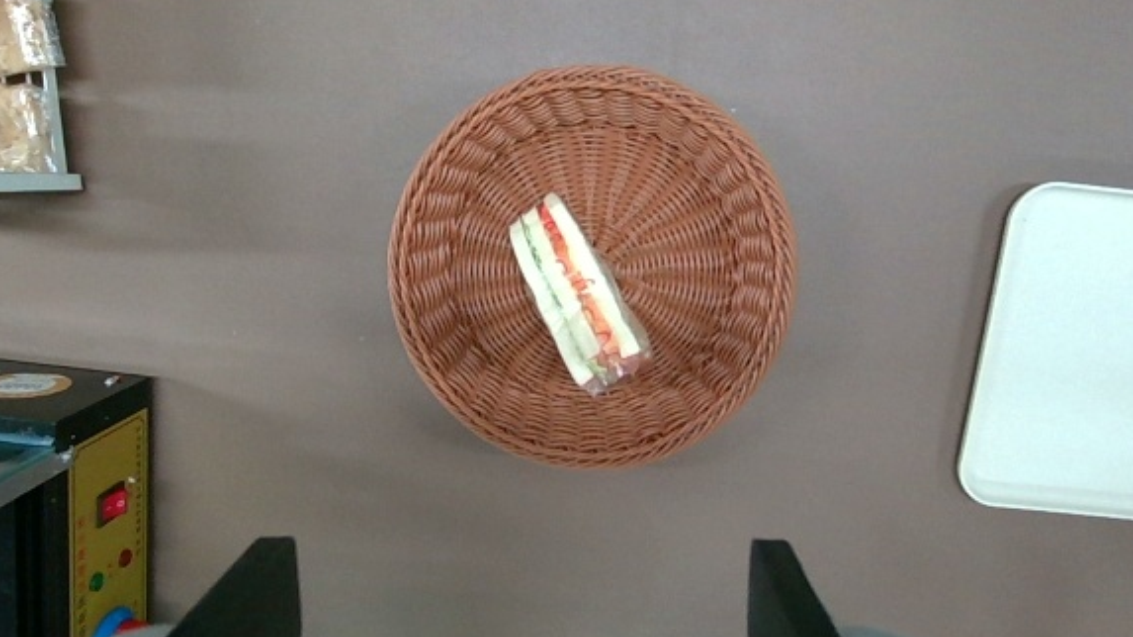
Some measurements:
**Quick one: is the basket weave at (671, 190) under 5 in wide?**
no

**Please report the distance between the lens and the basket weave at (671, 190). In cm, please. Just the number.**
58.0

